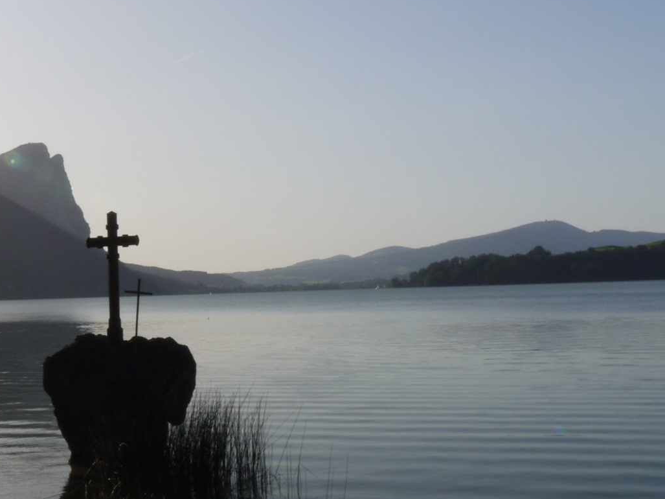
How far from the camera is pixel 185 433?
40.4 feet

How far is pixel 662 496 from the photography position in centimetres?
1193

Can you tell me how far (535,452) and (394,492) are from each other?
3.85 meters

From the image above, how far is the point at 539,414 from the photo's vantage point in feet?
64.4

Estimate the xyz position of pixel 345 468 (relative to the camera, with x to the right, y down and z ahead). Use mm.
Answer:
(197, 3497, 14365)

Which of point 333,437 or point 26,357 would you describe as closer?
point 333,437

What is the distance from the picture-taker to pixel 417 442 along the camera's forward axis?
16.6 meters

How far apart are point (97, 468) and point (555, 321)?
163 ft

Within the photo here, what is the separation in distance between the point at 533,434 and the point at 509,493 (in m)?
5.05

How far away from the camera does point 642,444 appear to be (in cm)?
1586

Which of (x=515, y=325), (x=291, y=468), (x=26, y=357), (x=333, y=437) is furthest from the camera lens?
(x=515, y=325)

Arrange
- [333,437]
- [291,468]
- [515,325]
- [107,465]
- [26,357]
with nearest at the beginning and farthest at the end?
[107,465] < [291,468] < [333,437] < [26,357] < [515,325]

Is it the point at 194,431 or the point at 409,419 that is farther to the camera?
the point at 409,419

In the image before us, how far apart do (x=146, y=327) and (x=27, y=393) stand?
50.2 m

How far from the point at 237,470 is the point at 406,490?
2379 millimetres

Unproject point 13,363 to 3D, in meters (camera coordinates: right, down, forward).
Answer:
(-13.67, 4.87, 37.71)

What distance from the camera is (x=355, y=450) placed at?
16.1m

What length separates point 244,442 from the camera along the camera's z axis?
13004mm

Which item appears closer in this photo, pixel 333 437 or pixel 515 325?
pixel 333 437

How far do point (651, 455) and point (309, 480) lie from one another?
224 inches

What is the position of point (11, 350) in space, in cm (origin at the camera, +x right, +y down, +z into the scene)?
(-1678, 527, 4608)

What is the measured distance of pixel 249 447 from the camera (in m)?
14.4

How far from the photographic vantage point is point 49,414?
839 inches
